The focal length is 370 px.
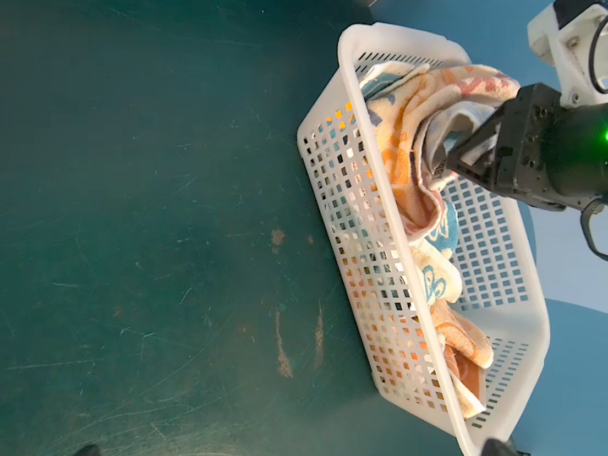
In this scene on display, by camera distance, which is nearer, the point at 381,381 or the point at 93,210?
the point at 93,210

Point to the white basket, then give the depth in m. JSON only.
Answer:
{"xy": [346, 201], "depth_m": 0.325}

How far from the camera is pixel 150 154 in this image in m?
0.262

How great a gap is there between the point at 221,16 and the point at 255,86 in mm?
63

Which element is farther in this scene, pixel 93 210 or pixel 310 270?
pixel 310 270

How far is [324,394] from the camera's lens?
0.330 m

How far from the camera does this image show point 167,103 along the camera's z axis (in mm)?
279

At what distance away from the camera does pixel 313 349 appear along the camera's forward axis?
0.331 meters

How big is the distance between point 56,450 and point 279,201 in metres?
0.224

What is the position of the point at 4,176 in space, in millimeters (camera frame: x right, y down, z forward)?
(-170, -27, 203)

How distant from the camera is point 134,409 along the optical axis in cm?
22.6

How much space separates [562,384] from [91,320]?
23.93 inches

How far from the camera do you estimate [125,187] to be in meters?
0.246

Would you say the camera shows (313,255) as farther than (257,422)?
Yes

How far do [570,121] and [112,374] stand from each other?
32.5cm

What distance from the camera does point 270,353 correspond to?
30.0 cm

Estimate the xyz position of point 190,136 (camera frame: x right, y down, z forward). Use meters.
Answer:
(-0.090, -0.066, 0.286)

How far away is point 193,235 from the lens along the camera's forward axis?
0.274 meters
